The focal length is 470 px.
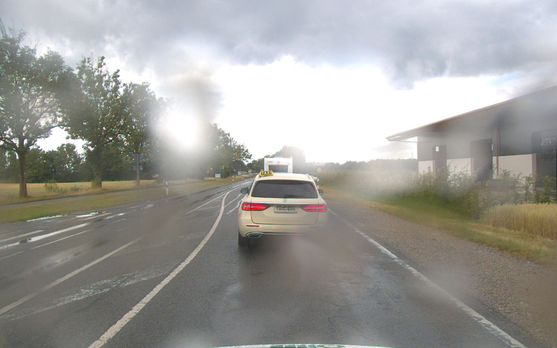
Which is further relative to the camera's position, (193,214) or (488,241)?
(193,214)

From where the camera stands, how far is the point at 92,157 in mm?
45968

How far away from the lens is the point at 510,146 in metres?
48.2

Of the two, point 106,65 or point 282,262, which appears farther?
point 106,65

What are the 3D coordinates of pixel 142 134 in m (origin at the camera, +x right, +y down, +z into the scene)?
(-17.56, -4.40, 58.46)

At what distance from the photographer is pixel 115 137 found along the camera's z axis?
4706 cm

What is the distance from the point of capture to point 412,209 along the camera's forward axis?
20391mm

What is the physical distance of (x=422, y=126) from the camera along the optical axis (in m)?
60.3

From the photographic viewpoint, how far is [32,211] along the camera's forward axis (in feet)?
71.7

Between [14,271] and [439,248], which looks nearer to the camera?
[14,271]

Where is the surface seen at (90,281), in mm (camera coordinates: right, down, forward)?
(-2735, 1490, 6658)

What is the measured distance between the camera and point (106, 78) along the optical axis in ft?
145

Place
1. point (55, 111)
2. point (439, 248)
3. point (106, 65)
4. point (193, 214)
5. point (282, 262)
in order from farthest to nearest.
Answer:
1. point (106, 65)
2. point (55, 111)
3. point (193, 214)
4. point (439, 248)
5. point (282, 262)

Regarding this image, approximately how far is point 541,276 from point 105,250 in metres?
7.85

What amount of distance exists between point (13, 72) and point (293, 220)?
29.6 metres

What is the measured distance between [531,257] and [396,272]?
3637mm

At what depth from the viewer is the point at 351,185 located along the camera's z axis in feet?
157

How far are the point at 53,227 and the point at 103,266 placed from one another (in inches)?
315

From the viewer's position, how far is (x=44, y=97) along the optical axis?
112 feet

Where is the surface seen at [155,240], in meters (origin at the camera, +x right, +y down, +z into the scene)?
(-2.83, 1.47, 10.39)

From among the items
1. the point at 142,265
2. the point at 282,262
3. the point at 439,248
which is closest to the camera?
the point at 142,265

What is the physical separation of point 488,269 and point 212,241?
5489 mm

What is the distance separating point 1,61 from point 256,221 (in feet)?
96.6
